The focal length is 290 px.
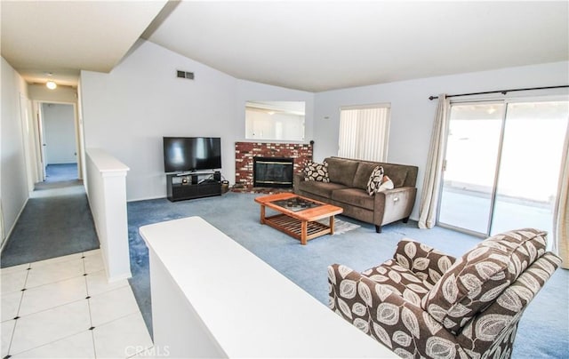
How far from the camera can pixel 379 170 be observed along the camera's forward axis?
4535 millimetres

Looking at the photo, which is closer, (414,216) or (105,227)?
(105,227)

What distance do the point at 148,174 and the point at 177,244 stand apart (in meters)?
5.33

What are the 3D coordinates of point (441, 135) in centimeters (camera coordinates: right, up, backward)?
(242, 68, -446)

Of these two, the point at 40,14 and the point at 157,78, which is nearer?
the point at 40,14

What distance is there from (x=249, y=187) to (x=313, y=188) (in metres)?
2.18

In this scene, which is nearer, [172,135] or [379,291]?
[379,291]

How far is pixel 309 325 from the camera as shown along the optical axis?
63 centimetres

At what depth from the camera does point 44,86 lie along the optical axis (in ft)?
23.7

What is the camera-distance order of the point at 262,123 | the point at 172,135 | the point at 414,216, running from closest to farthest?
the point at 414,216 < the point at 172,135 < the point at 262,123

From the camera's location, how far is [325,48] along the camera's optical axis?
4293 millimetres

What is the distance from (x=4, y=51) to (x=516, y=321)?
5.98 m

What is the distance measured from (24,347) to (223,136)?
5220mm

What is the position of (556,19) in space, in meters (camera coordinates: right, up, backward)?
(2.53, 1.49, -2.69)

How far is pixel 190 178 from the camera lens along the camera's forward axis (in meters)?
6.12

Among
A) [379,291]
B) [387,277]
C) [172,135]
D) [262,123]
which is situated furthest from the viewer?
[262,123]

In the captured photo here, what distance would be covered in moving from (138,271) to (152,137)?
11.5 ft

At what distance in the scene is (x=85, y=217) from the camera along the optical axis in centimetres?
466

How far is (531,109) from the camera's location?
3.76 m

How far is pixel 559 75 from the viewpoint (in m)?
3.42

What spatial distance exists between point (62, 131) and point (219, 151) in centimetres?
822

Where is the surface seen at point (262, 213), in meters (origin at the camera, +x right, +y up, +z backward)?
(-0.34, -0.53, -4.48)

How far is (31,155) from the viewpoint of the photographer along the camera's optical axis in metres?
6.72
